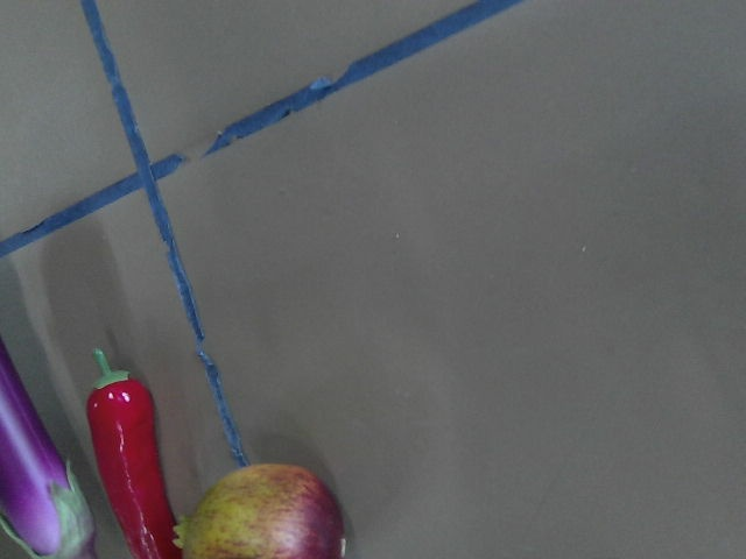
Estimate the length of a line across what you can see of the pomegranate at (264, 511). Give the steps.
Actual span ≈ 7.2 cm
Edge pixels: (195, 511), (340, 511)
Span in the image = 340 - 195 = 145 px
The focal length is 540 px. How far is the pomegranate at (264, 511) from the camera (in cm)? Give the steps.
Distance = focal length × actual span / span in the image = 540 × 7.2 / 145 = 26.8 cm
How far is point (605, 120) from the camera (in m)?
0.245
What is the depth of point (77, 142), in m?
0.340
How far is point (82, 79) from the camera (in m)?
0.335
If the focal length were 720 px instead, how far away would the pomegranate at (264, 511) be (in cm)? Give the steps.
Distance = focal length × actual span / span in the image = 720 × 7.2 / 145 = 35.8 cm
